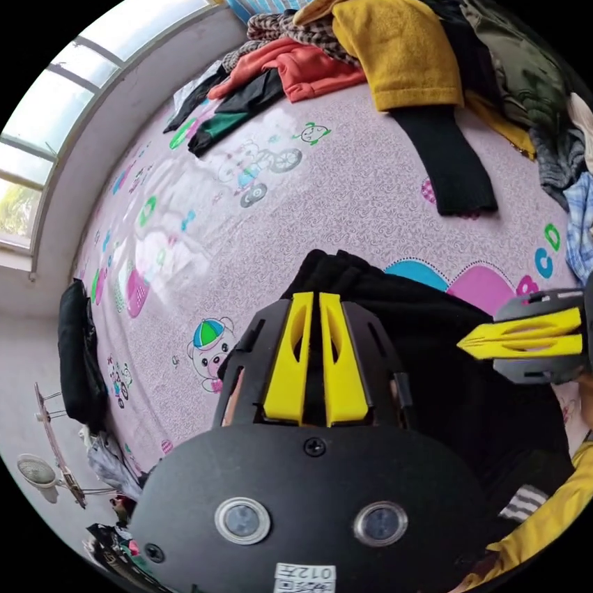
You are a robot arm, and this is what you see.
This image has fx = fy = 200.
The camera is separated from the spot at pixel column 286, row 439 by 5cm.
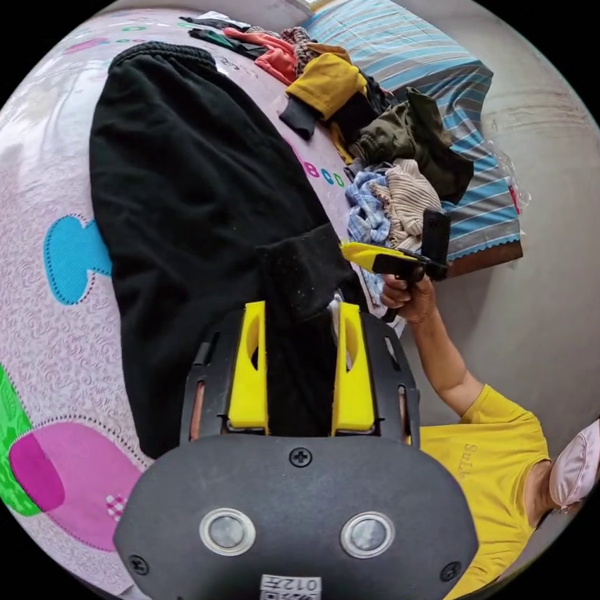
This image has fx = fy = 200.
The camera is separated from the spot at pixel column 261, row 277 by 17cm.
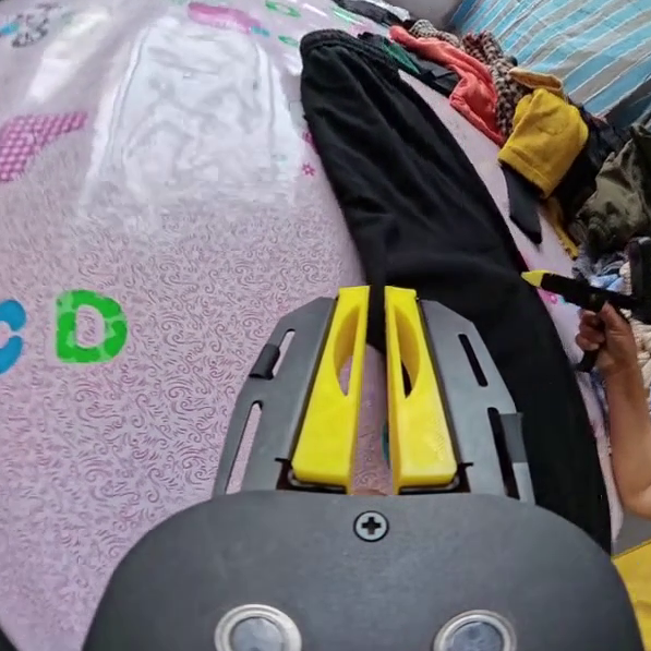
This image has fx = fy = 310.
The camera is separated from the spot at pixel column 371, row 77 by 27cm.
